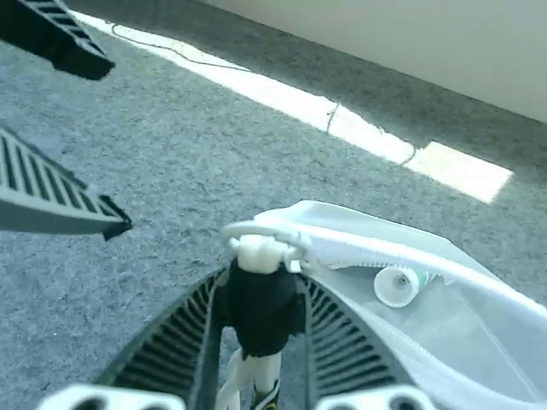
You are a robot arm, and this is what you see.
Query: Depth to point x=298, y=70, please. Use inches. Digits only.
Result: 18.6
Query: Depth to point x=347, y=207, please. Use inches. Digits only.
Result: 13.7
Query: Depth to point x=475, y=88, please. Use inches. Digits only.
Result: 18.2
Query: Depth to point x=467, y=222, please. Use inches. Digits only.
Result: 13.7
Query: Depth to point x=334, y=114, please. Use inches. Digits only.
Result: 16.8
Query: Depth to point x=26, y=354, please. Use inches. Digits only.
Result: 9.8
